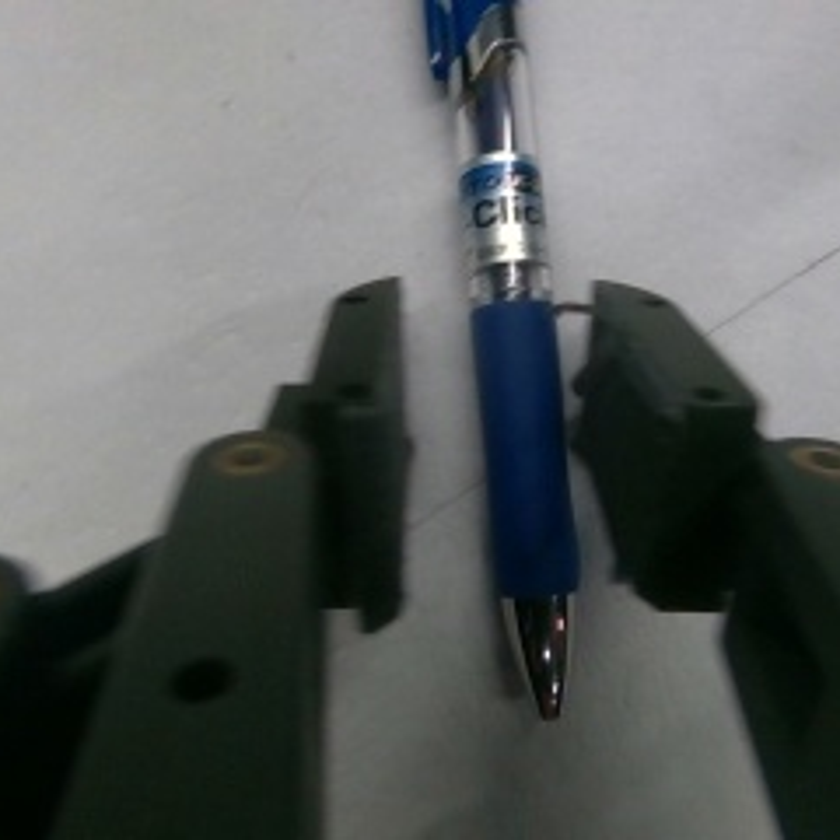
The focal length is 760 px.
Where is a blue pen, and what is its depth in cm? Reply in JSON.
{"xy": [477, 54], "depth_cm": 10.7}
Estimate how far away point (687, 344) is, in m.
0.084
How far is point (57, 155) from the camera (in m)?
0.112
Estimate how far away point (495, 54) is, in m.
0.106
